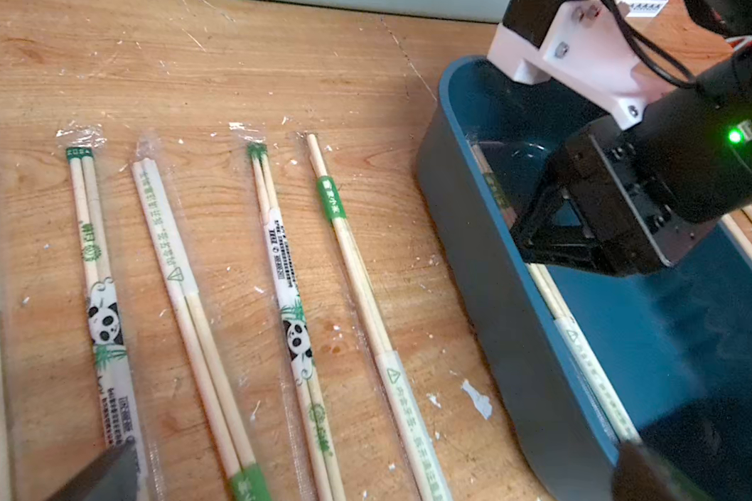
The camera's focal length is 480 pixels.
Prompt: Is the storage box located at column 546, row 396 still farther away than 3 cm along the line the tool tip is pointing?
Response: yes

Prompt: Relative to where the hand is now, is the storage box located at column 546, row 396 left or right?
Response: right

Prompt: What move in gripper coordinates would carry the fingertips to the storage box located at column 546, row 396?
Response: right by 7.3 cm, down by 7.1 cm and forward by 8.0 cm

